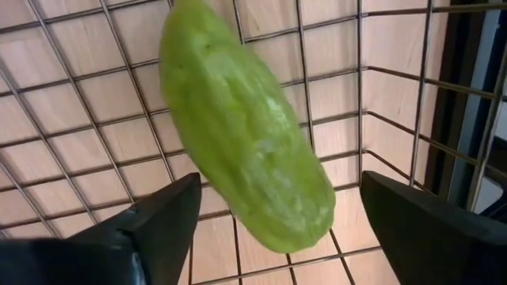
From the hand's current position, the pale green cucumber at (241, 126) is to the left.
